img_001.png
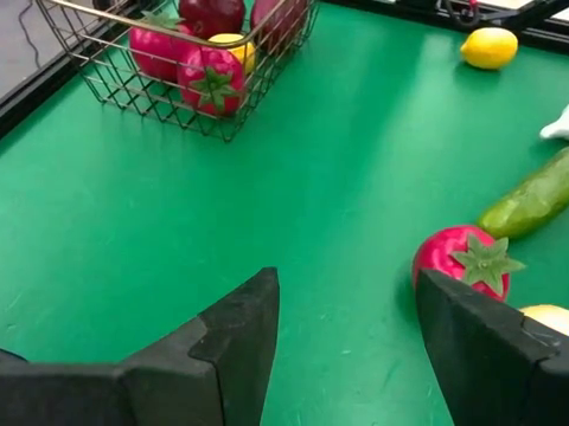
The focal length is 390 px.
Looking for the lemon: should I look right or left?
Right
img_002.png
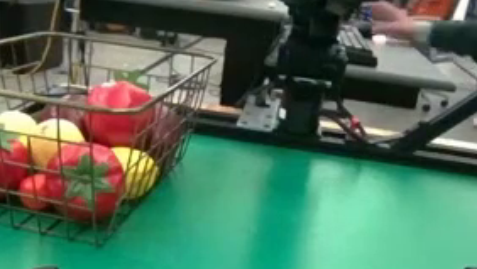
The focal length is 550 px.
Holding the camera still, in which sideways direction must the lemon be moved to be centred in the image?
Right
